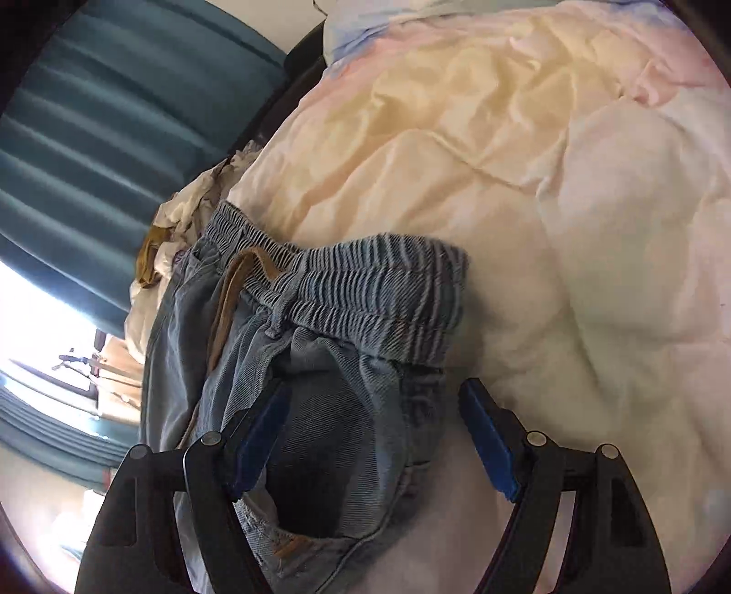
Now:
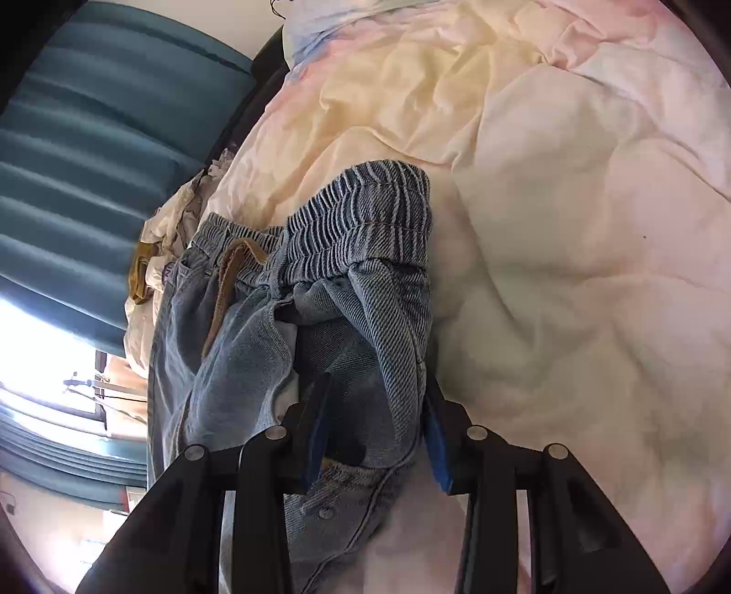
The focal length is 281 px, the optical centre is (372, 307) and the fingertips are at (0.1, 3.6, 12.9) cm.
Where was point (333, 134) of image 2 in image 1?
[387, 133]
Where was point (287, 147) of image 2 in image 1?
[328, 143]
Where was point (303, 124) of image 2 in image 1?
[349, 119]
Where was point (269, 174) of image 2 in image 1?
[304, 170]
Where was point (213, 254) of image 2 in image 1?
[225, 252]
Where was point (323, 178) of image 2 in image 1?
[372, 185]
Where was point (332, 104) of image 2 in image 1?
[386, 100]
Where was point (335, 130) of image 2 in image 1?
[389, 129]
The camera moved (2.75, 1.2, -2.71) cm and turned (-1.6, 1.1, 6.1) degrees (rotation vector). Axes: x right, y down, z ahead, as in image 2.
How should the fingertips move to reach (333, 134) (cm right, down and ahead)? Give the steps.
Same point in image 1: (387, 133)
Lens distortion: too large to triangulate
Depth by eye ~ 21.4 cm
Right of the camera ~ -3.5 cm
Down from the camera ~ -15.4 cm
From the fingertips = (right, down, depth) - fingertips = (-3.5, -15.4, 21.4) - (0.1, 3.6, 12.9) = (-3.6, -19.0, 8.5) cm
Between the fingers? no
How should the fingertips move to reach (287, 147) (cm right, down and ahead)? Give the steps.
Same point in image 1: (328, 143)
Lens distortion: too large to triangulate
Depth by eye ~ 25.1 cm
Right of the camera ~ -8.9 cm
Down from the camera ~ -16.8 cm
From the fingertips = (right, down, depth) - fingertips = (-8.9, -16.8, 25.1) - (0.1, 3.6, 12.9) = (-9.0, -20.4, 12.2) cm
Between the fingers? no
